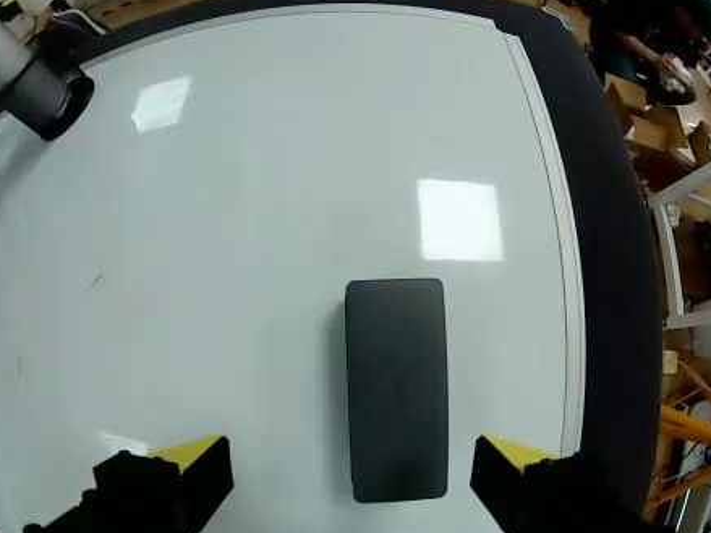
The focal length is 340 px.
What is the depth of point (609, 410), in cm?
18.8
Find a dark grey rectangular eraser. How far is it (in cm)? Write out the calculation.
Location: (392, 316)
Opposite edges: (349, 392), (446, 388)
Size in the image = sqrt((446 - 349)^2 + (392 - 388)^2) = 97 px
Physical size ≈ 4.5 cm
Distance = focal length * physical size / size in the image = 340 * 4.5 / 97 = 15.8 cm
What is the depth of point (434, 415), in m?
0.150
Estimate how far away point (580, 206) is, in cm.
20.0
